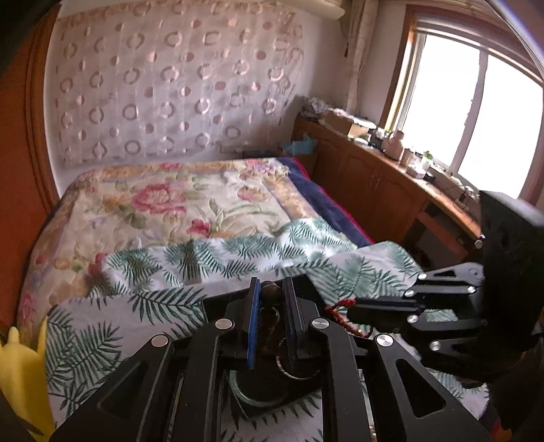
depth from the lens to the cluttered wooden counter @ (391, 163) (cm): 124.3
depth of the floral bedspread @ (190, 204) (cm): 84.9
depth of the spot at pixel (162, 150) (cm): 157.1
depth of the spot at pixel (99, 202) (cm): 70.6
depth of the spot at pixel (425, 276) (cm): 13.8
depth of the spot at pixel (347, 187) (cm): 156.0
